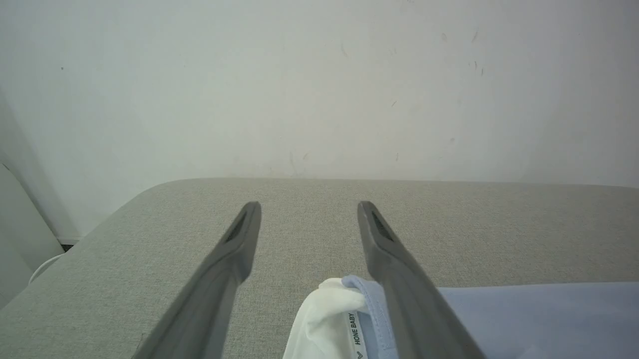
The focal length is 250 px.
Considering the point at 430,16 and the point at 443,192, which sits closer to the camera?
the point at 443,192

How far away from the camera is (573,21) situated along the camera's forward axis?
459mm

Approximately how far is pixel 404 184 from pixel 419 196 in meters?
0.047

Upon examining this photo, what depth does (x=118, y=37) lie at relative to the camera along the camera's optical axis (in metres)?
0.515

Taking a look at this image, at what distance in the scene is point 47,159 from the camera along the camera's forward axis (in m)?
0.669

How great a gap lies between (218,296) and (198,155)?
65.8 centimetres

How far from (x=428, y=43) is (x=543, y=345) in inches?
20.06

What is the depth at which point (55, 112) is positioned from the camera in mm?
599

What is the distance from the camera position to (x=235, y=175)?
0.676m

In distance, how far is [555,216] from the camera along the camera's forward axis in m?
0.328

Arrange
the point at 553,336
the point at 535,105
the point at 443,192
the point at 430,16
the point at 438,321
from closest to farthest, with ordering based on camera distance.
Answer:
the point at 438,321 → the point at 553,336 → the point at 443,192 → the point at 430,16 → the point at 535,105

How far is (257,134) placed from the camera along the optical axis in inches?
24.19

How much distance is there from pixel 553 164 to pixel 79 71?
119.2 centimetres

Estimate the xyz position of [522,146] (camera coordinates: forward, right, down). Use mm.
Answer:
(600, 510, -64)

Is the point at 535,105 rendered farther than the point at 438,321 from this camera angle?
Yes

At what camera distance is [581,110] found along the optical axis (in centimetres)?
55.0

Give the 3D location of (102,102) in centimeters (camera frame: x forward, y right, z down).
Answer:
(58.5, -52.2, -17.0)

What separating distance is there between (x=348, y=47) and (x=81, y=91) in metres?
0.638

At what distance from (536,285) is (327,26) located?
0.516 m

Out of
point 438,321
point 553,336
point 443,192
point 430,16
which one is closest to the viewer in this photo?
point 438,321

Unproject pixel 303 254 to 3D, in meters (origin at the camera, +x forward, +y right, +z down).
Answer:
(0.281, -0.016, 0.094)

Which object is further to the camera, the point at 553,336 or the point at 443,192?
the point at 443,192

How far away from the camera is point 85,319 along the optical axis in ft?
0.736
